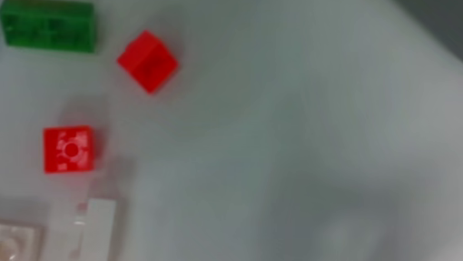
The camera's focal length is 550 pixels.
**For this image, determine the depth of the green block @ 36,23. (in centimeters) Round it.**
20

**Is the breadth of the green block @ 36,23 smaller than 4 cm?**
Yes.

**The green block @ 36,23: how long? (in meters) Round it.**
0.03

